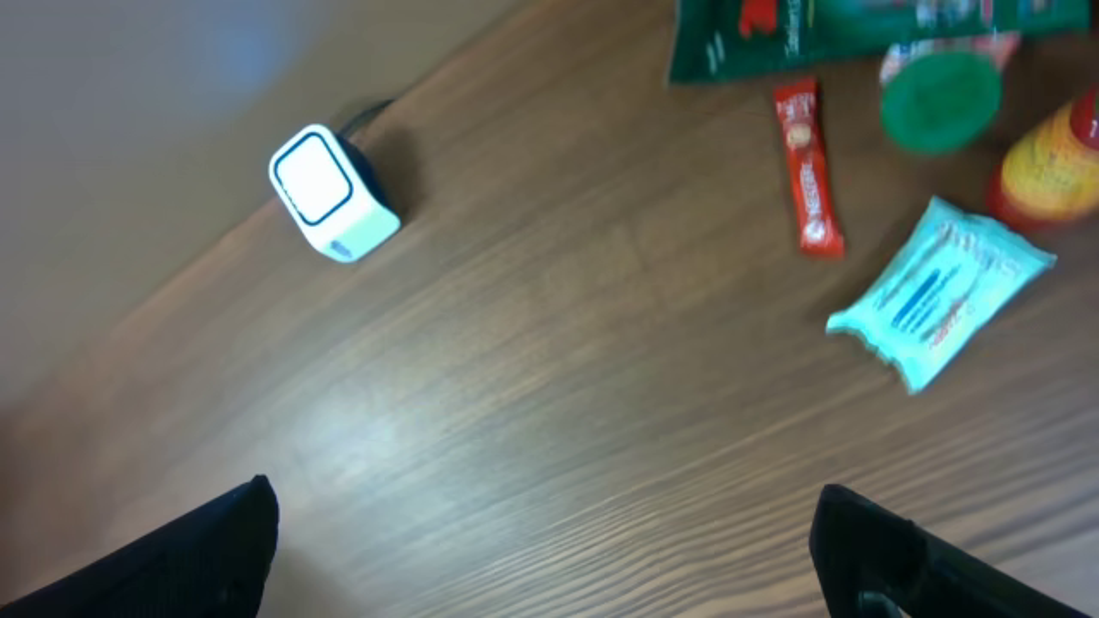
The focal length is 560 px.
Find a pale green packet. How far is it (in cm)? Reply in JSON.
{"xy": [967, 263], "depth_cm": 39.6}
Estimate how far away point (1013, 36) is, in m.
0.414
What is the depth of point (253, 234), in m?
0.712
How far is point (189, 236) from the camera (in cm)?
70.7
